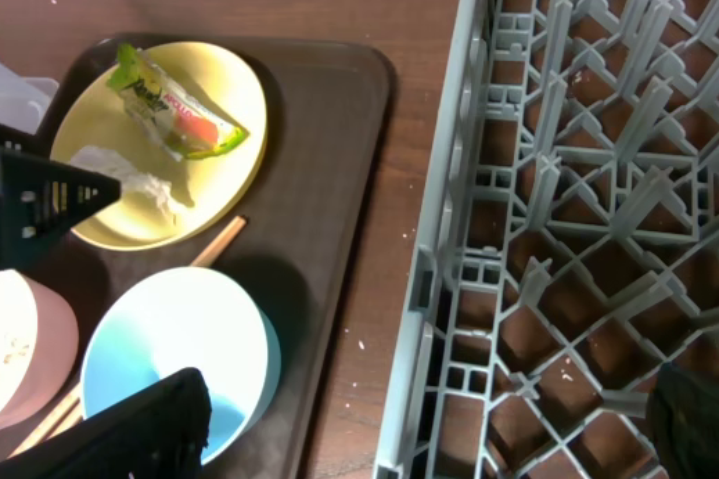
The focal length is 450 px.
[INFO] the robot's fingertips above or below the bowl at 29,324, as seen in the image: Below.
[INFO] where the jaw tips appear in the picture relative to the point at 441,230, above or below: Below.
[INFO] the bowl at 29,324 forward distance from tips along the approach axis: 175 millimetres.
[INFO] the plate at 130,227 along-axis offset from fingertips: 249 millimetres.
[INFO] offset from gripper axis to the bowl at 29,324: Left 264 millimetres; down 104 millimetres.
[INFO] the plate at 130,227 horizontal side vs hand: Left.
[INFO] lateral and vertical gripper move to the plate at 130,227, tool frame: Left 229 millimetres; down 64 millimetres.
